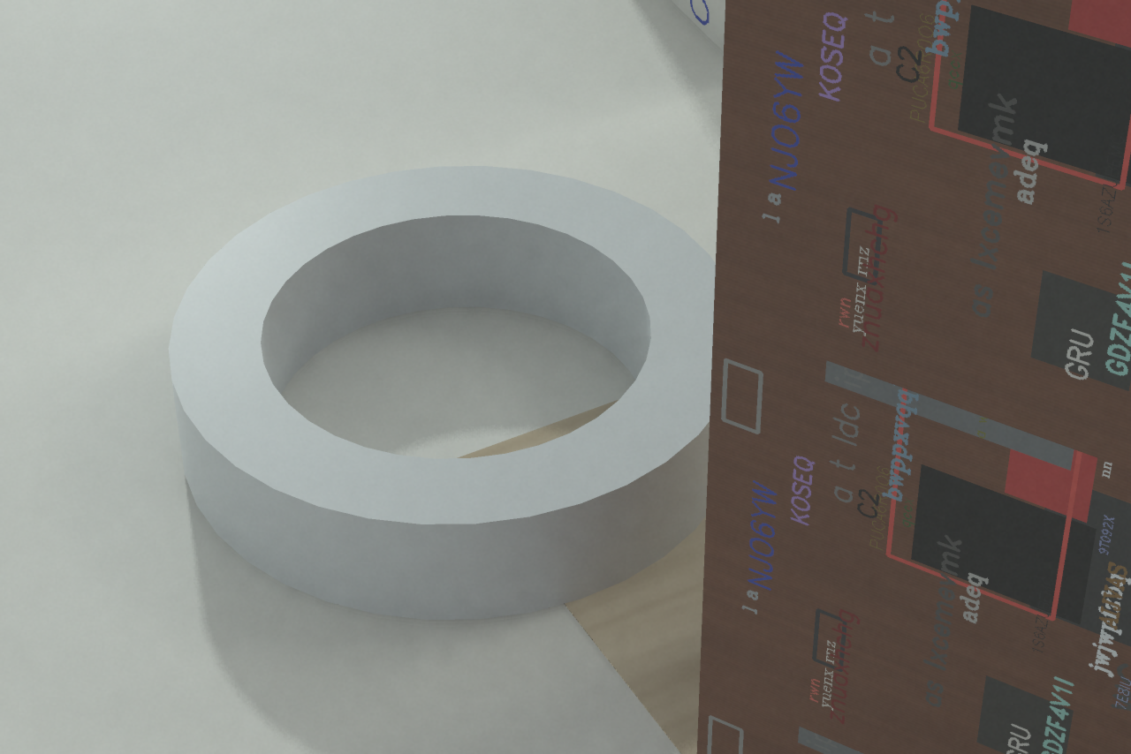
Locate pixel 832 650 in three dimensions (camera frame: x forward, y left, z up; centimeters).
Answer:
(40.7, -4.2, -4.3)

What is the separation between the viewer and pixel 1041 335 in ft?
1.143

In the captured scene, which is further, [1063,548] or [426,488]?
[426,488]

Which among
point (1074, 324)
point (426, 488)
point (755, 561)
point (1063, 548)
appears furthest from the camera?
point (426, 488)

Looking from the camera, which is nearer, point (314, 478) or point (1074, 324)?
point (1074, 324)

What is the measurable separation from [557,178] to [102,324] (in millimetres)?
101

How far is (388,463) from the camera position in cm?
47.2

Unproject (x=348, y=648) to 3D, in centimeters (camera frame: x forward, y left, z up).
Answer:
(47.0, 4.0, -5.0)

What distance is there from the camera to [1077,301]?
1.122ft

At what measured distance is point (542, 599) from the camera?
0.475m

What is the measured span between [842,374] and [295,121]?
0.849 feet

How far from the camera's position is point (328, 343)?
1.760 ft

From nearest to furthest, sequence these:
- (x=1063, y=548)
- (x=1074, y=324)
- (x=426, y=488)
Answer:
1. (x=1074, y=324)
2. (x=1063, y=548)
3. (x=426, y=488)

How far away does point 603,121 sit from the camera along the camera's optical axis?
60.1 centimetres

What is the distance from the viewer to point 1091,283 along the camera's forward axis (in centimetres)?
33.9

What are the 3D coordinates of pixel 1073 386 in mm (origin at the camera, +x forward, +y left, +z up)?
(350, -69, -1)

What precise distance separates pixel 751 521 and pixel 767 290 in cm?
4.5

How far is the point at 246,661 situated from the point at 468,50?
208 mm

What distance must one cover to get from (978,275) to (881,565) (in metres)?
0.060

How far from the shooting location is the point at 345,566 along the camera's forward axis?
0.471 m

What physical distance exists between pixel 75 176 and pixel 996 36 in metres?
0.309

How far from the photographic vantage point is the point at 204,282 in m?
0.514
